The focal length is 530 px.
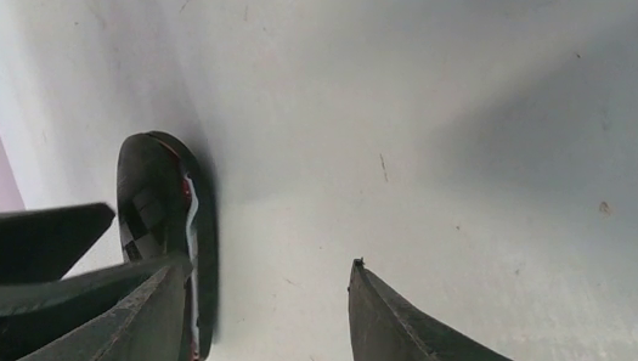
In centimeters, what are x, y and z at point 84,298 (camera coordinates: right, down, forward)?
(-9.5, 4.8, 20.1)

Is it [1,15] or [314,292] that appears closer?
[314,292]

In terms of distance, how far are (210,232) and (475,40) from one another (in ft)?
0.61

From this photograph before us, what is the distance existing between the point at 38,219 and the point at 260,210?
13.3 centimetres

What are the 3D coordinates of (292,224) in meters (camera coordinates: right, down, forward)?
(-0.012, 0.020, 0.231)

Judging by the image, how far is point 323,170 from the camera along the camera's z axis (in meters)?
0.20

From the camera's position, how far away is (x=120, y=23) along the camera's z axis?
317 mm

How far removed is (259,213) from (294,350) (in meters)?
0.07

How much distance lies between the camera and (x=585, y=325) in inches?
5.47

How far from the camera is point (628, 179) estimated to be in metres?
0.12

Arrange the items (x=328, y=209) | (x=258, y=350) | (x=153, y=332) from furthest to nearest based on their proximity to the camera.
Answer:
(x=258, y=350)
(x=328, y=209)
(x=153, y=332)

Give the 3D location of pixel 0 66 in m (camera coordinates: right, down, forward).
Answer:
(-0.415, -0.150, 0.655)

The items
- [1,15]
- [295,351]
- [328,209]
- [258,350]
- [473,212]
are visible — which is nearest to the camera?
[473,212]

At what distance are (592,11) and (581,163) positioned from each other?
1.33 inches

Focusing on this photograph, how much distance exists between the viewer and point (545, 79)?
132mm

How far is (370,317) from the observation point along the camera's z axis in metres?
0.12

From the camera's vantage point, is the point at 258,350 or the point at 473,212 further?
the point at 258,350

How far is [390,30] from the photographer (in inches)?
6.41

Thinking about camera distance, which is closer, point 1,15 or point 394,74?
point 394,74

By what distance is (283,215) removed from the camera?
0.771ft

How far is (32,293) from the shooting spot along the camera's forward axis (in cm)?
18.8

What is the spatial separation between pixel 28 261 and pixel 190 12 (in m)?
0.16
